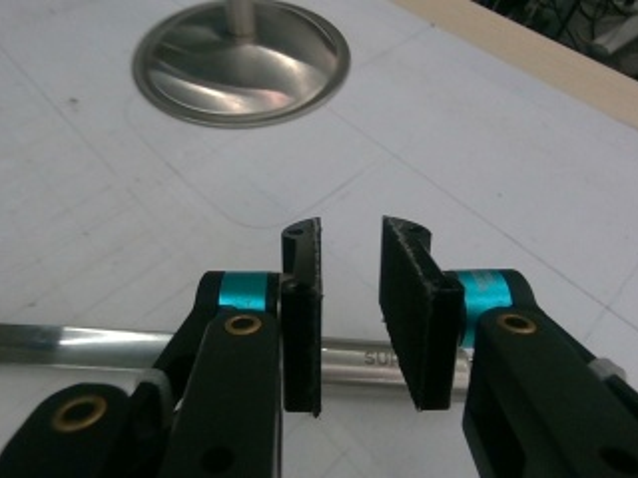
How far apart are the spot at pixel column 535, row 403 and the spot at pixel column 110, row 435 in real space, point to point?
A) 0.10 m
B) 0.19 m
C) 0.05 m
C) 0.05 m
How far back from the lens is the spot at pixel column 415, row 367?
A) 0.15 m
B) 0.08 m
B) 0.08 m
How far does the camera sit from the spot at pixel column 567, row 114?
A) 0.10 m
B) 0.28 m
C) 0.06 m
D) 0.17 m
B) 0.28 m
